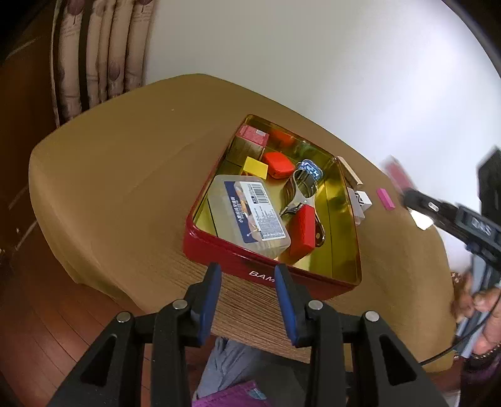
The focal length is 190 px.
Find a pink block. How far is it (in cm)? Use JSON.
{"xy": [386, 198], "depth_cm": 39.5}
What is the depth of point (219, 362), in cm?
22.9
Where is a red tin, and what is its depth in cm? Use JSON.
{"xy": [266, 275], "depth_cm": 16.2}
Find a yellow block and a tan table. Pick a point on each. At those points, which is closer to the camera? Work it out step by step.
Yellow block: pixel (255, 167), depth ≈ 23.6 cm
Tan table: pixel (125, 175), depth ≈ 20.7 cm
Comparison: 20.7 < 23.6
Answer: tan table
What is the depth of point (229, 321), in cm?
15.8
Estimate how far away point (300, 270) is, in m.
0.146
